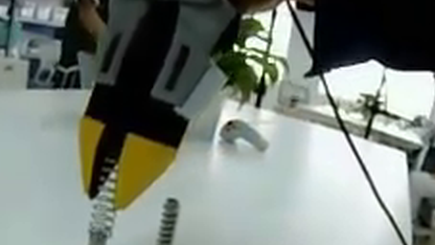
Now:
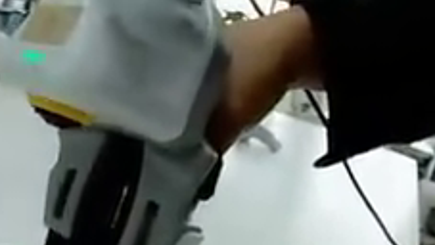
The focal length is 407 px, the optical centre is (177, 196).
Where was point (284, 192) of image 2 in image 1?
[275, 189]
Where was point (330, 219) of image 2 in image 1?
[322, 217]
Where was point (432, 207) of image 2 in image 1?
[423, 198]
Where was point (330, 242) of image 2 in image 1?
[323, 241]
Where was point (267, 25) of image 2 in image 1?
moved
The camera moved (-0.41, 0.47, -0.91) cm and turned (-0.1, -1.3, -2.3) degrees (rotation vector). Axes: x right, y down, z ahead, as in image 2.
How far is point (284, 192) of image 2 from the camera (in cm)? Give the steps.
Match in image 1: (275, 189)
Lens distortion: small
Corrected for the turn = (275, 189) rotated by (0.1, 1.3, 2.3) degrees = (285, 192)
Disparity in x = 285 - 284 = 1 px, too small to triangulate
Depth ≈ 63.4 cm
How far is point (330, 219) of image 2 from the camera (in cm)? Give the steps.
Match in image 1: (322, 217)
Lens distortion: too large to triangulate
Depth ≈ 55.5 cm
